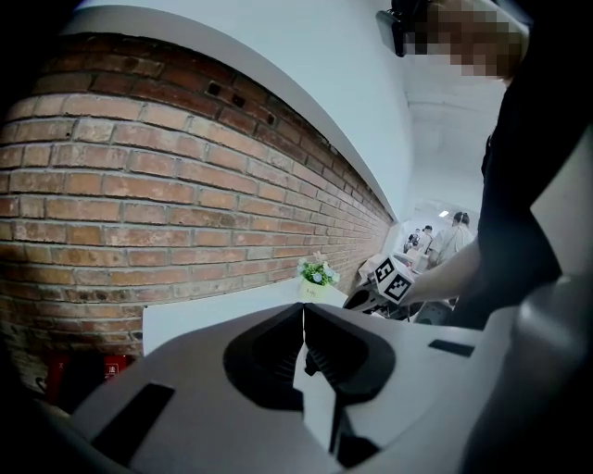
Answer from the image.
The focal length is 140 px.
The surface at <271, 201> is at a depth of 49.4 centimeters.
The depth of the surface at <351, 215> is 102.4 centimeters.
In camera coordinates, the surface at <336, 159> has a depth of 68.3 centimeters.
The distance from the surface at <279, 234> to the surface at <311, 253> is 28.8 centimeters.
